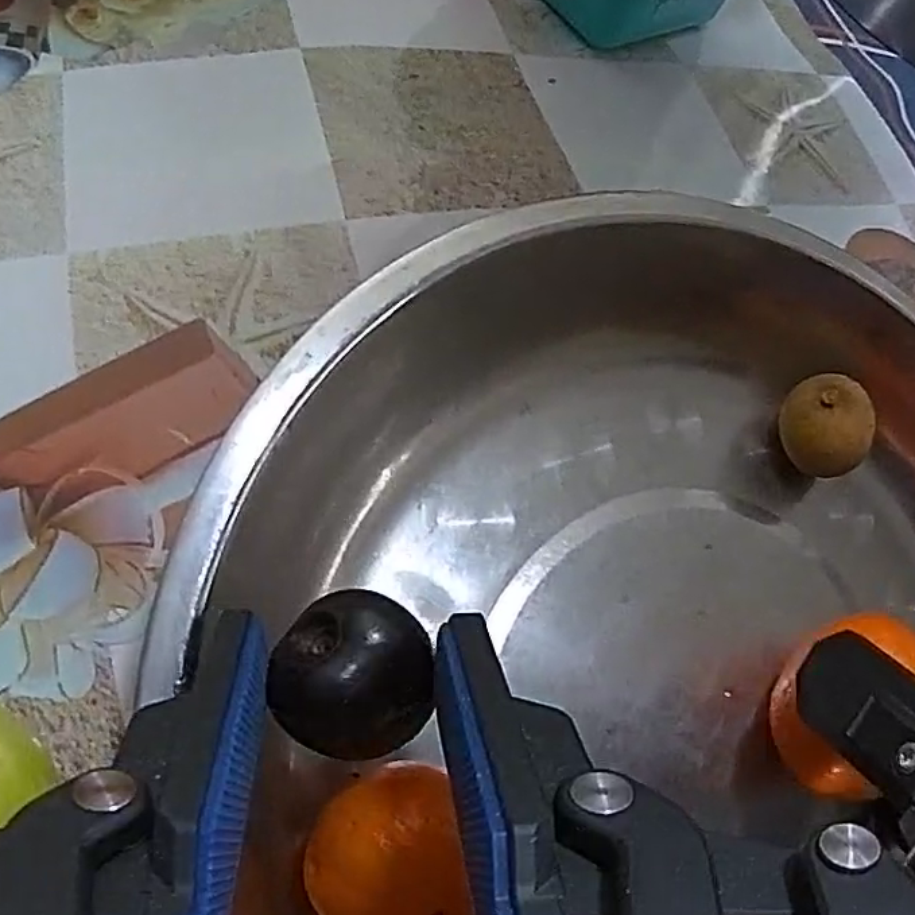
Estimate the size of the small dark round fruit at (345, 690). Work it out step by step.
True size ≈ 2.5 cm
Edge pixels: (305, 745), (406, 610)
Apparent size = √((406 - 305)² + (745 - 610)²) = 169 px
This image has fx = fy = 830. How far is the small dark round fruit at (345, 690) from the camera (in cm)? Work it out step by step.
Distance = focal length · true size / apparent size = 830 · 2.5 / 169 = 12.3 cm
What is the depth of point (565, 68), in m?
0.24
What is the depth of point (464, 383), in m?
0.18
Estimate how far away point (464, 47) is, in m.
0.23
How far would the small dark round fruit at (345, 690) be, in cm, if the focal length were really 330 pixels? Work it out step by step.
Distance = focal length · true size / apparent size = 330 · 2.5 / 169 = 4.9 cm
